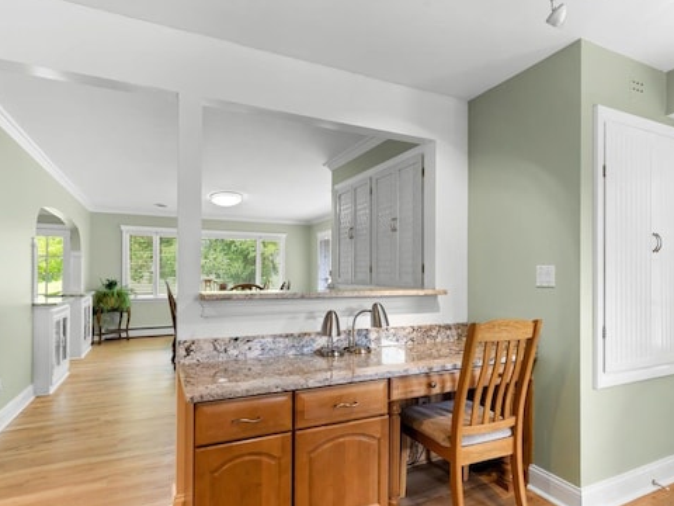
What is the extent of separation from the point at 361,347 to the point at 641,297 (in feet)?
5.27

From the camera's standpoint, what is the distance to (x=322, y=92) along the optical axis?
2.52 metres

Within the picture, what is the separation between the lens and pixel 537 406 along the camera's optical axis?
2340 millimetres

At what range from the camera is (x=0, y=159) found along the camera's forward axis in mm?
3558

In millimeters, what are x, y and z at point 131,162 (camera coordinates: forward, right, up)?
(4800, -2249, 987)

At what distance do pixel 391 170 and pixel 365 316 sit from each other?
1364 mm

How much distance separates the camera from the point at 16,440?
3.21m

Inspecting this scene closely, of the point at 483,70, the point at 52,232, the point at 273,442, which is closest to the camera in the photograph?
the point at 273,442

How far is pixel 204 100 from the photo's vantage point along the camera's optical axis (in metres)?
2.28

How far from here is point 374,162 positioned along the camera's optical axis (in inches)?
151

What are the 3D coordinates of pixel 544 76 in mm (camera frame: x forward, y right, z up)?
(2377, 1171, 991)

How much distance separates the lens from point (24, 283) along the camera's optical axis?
13.6ft

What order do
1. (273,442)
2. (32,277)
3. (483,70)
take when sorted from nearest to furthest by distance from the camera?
1. (273,442)
2. (483,70)
3. (32,277)

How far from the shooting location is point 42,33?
1984mm

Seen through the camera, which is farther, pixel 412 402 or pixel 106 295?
pixel 106 295

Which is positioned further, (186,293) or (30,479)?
(30,479)

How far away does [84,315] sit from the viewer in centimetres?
642

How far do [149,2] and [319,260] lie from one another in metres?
7.06

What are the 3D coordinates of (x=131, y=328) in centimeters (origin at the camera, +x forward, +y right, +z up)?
(820, -390, -144)

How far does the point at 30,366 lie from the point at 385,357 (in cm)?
388

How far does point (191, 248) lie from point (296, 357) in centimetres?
79

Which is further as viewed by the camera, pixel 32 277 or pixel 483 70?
pixel 32 277

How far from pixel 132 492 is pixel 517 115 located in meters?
3.16
